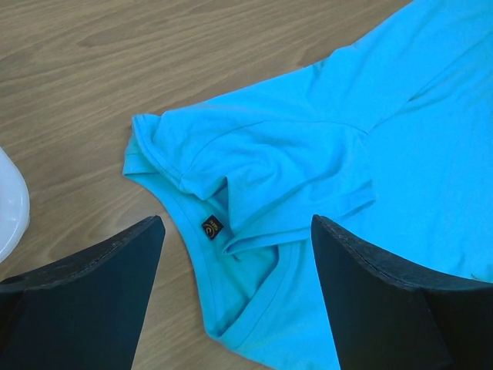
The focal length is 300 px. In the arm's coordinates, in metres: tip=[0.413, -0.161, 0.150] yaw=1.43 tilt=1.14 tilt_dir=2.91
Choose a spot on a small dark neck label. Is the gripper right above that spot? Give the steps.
Small dark neck label: pixel (211, 227)
Spot straight below the gripper: (216, 240)
Offset right in the image ≈ -0.005 m
Offset up in the image ≈ 0.011 m
Image right, in the arm's axes = (cos(yaw), sin(yaw)) = (cos(1.43), sin(1.43)) = (0.140, 0.990)
Image up, in the arm's axes = (-sin(yaw), cos(yaw)) = (-0.990, 0.140)
Move = offset right × image right + offset up × image up = -0.005 × (0.140, 0.990) + 0.011 × (-0.990, 0.140) = (-0.012, -0.003) m
New position = tip + move = (0.413, -0.161) + (-0.012, -0.003) = (0.401, -0.164) m
Distance to move = √((-0.012)² + (-0.003)²) = 0.012 m
Lined up (within 0.02 m)? 0.012 < 0.02, so yes
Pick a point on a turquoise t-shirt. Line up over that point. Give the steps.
Turquoise t-shirt: pixel (370, 139)
Spot straight below the gripper: (216, 240)
Offset right in the image ≈ 0.165 m
Offset up in the image ≈ 0.109 m
Image right, in the arm's axes = (cos(yaw), sin(yaw)) = (cos(1.43), sin(1.43)) = (0.140, 0.990)
Image up, in the arm's axes = (-sin(yaw), cos(yaw)) = (-0.990, 0.140)
Move = offset right × image right + offset up × image up = 0.165 × (0.140, 0.990) + 0.109 × (-0.990, 0.140) = (-0.085, 0.179) m
New position = tip + move = (0.413, -0.161) + (-0.085, 0.179) = (0.328, 0.018) m
Distance to move = √((-0.085)² + 0.179²) = 0.198 m
Lined up before moving (within 0.02 m)? 0.198 ≥ 0.02, so no
